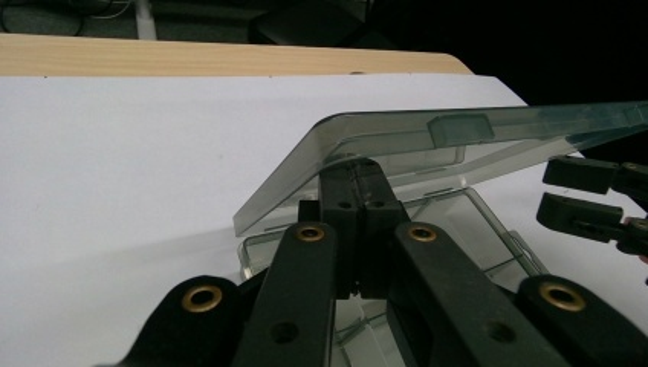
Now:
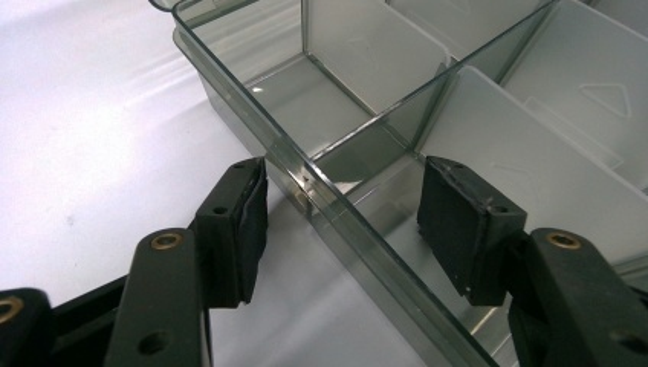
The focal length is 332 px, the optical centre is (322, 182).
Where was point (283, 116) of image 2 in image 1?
hidden
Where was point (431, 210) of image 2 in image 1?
on the gripper
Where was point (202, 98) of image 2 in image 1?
[234, 264]
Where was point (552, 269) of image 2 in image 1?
on the gripper
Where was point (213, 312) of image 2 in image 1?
out of view
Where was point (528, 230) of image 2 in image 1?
on the gripper
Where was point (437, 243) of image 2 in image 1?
on the gripper
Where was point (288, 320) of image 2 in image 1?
out of view
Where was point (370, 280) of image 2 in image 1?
out of view
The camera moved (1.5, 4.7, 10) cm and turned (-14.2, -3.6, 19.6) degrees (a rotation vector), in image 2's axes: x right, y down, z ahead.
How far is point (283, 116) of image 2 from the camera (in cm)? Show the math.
In image 1: hidden, so can't triangulate
Estimated depth ≈ 12.7 cm
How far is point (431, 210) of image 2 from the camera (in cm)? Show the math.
In image 1: it moves with the camera, so can't triangulate
Estimated depth ≈ 8.4 cm
